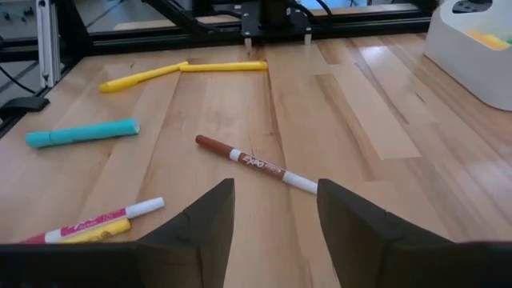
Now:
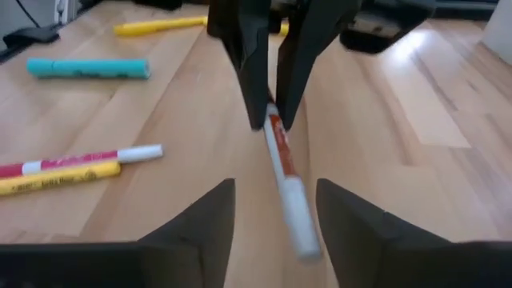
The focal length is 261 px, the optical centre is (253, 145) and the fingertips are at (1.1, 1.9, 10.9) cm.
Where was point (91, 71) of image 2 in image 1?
[87, 137]
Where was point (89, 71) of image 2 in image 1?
[85, 138]
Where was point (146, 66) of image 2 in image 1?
[135, 124]
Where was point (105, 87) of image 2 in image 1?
[101, 146]
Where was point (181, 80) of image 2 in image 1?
[168, 130]
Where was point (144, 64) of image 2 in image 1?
[133, 123]
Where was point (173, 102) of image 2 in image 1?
[165, 152]
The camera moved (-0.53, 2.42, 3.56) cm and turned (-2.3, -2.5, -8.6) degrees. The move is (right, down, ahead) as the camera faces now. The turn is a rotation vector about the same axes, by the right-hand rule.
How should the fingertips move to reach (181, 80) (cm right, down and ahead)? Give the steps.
Same point in image 1: (168, 130)
Lens distortion: small
Without the rotation = (168, 130) rotated by (2.3, 2.5, 8.6) degrees = (184, 108)
Parallax in y = 108 - 80 = 28 px
Pixels from centre = 108 - 145 = -37 px
Depth = (focal length * move down - pixels from centre * move ahead) / parallax = (261 * 2.42 - (-37) * 3.56) / 28 = (631.62 - (-131.72)) / 28 = 763.34 / 28 = 27.3 cm
Right of the camera = (x - centre x) * depth / focal length = (181 - 253) * 27.3 / 261 = -7.5 cm
Down from the camera = (y - centre y) * depth / focal length = (80 - 145) * 27.3 / 261 = -6.8 cm
Offset = (right, down, depth) - fingertips = (-7.5, -6.8, 27.3) - (1.1, 1.9, 10.9) = (-8.6, -8.7, 16.4) cm
Would closing now pinch that exact spot? no
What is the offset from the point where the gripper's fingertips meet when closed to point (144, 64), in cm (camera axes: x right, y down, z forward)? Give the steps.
Same point in image 1: (133, 123)
Lens distortion: small
Without the rotation = (133, 123) rotated by (2.3, 2.5, 8.6) degrees = (151, 96)
Parallax in y = 96 - 64 = 32 px
Pixels from centre = 96 - 145 = -49 px
Depth = (focal length * move down - pixels from centre * move ahead) / parallax = (261 * 2.42 - (-49) * 3.56) / 32 = (631.62 - (-174.44)) / 32 = 806.06 / 32 = 25.2 cm
Right of the camera ~ -10.7 cm
Down from the camera ~ -7.9 cm
Offset = (right, down, depth) - fingertips = (-10.7, -7.9, 25.2) - (1.1, 1.9, 10.9) = (-11.8, -9.8, 14.3) cm
Would closing now pinch that exact spot? no
